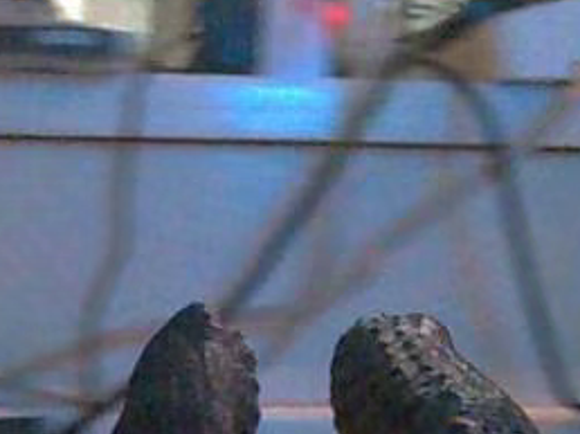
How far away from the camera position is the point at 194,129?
0.523 metres

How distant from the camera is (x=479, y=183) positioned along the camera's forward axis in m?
0.557

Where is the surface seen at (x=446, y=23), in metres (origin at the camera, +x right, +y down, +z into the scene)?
(0.092, -0.113, 0.554)

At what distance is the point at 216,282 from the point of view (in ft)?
1.781

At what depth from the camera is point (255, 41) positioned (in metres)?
0.597

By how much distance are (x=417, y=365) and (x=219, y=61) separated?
526mm

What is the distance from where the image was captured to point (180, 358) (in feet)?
0.290

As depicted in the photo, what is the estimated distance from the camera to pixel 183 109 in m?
0.520

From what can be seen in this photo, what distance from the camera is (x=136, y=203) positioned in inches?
21.05

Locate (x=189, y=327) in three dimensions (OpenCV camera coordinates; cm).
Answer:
(-1.1, 1.2, 9.6)

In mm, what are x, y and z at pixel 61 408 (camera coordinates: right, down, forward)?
(-139, 118, 532)

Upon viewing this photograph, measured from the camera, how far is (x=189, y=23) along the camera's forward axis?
0.600 m

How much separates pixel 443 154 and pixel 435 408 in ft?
1.577

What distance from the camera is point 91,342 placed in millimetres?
532
